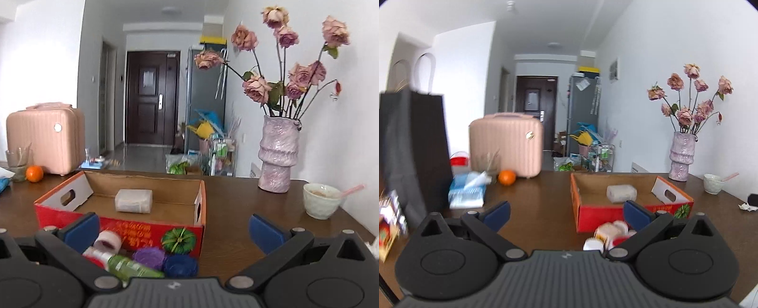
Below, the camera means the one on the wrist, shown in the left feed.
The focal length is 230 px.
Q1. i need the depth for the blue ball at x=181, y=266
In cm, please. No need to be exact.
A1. 32 cm

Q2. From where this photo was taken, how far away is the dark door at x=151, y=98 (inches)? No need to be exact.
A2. 189 in

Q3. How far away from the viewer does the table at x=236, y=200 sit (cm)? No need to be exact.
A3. 63 cm

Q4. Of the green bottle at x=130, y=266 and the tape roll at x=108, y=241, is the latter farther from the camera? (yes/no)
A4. yes

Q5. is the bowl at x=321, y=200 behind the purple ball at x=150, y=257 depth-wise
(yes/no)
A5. yes

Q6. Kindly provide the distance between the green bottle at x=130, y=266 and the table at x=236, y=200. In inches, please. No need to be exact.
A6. 16 in

